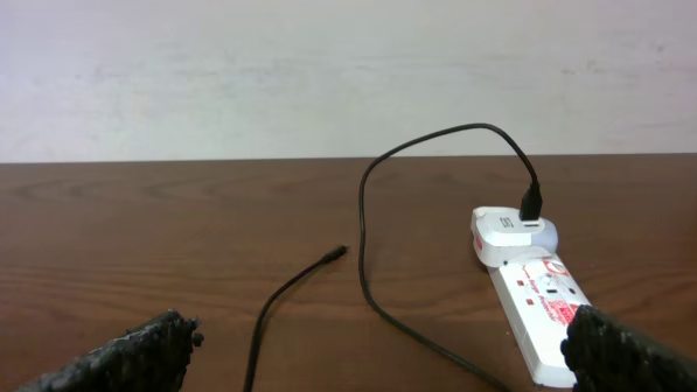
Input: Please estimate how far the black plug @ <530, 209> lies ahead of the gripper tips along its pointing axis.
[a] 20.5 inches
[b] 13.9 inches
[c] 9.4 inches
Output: [c] 9.4 inches
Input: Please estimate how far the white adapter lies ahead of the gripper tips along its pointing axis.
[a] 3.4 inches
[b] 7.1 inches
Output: [b] 7.1 inches
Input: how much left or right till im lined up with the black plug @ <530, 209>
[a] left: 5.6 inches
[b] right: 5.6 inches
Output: [b] right: 5.6 inches
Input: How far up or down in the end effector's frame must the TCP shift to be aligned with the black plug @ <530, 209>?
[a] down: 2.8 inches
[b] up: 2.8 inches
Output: [a] down: 2.8 inches
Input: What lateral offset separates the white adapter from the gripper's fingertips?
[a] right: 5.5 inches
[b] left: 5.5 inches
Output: [a] right: 5.5 inches
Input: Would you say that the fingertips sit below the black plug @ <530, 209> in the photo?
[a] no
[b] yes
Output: [b] yes
